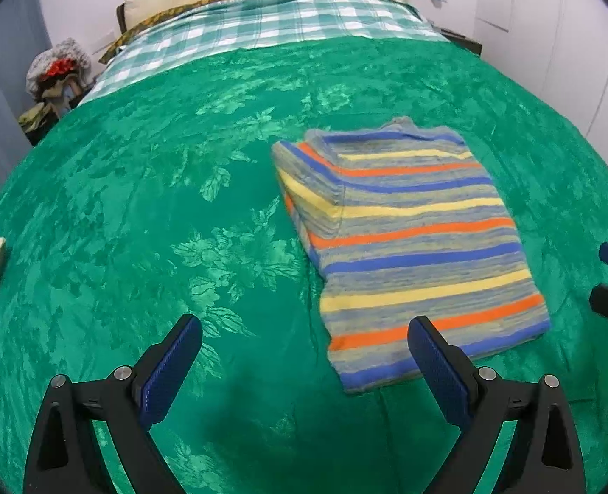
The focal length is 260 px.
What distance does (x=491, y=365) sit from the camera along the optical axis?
0.142m

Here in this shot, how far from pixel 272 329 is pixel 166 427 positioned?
113 mm

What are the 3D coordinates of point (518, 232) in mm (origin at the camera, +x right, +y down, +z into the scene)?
(222, -14, 203)

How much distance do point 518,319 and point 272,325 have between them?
19.8cm

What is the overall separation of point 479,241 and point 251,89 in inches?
17.48

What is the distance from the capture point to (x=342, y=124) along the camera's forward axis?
12.38 inches

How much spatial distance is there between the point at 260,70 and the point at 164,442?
2.144 ft

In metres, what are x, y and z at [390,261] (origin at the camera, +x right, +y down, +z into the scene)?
(0.063, 0.010, 0.184)

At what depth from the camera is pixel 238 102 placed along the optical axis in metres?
0.382

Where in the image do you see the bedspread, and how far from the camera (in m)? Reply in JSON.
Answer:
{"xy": [137, 217], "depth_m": 0.250}

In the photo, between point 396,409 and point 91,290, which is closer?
point 396,409

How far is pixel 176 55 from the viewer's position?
80.1 cm

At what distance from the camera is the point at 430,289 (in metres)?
0.173

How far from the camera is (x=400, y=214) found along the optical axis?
20.4 centimetres

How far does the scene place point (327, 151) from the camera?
24.8cm

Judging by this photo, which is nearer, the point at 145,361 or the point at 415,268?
the point at 145,361

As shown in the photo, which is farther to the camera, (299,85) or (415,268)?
(299,85)

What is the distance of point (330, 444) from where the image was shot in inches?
5.13
